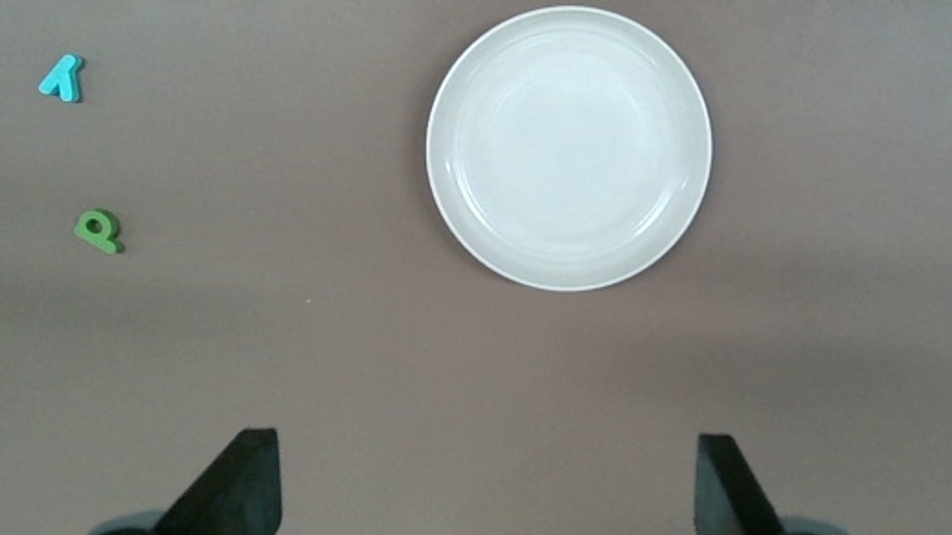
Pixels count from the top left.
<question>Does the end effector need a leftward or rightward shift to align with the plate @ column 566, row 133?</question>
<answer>Right.</answer>
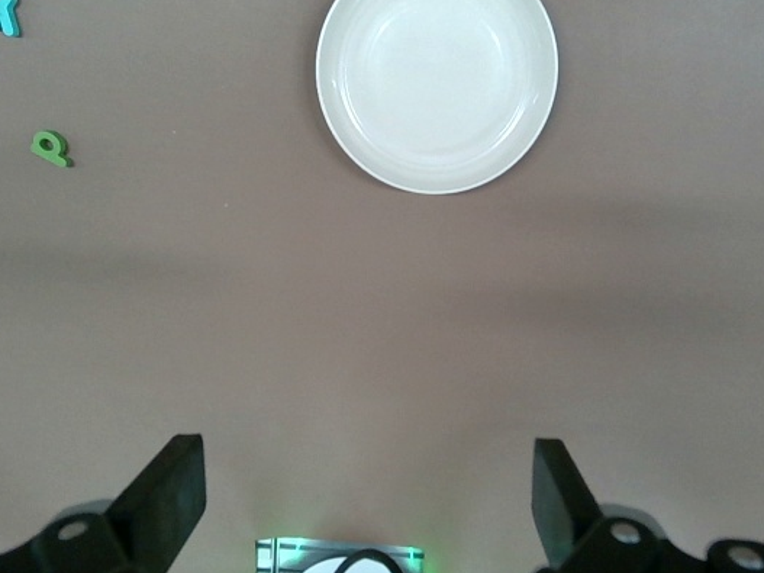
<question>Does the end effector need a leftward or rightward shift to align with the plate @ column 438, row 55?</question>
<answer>Right.</answer>
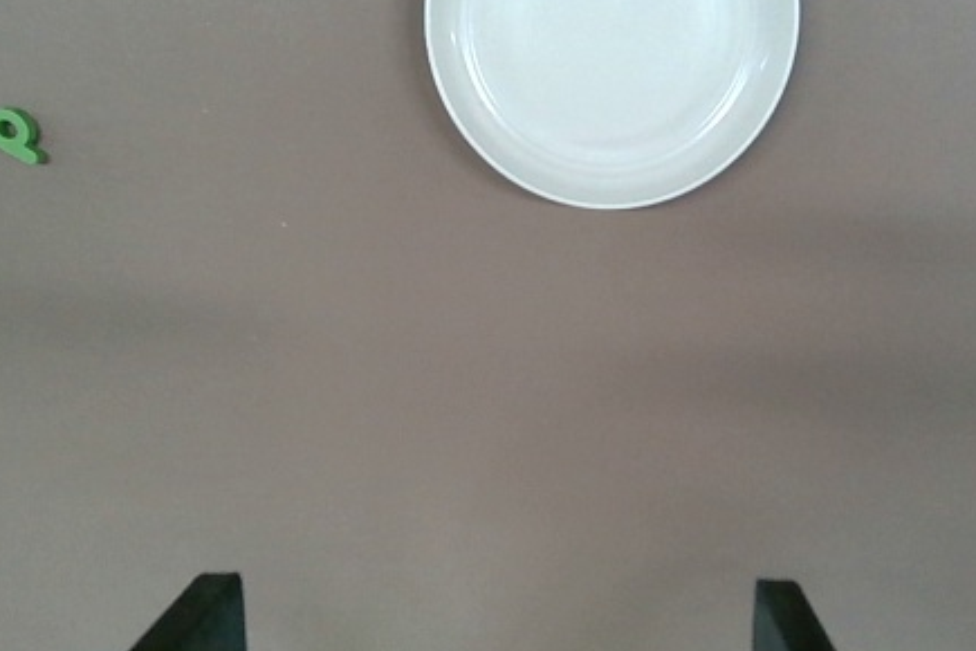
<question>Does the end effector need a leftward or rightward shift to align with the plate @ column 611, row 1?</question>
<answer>Right.</answer>
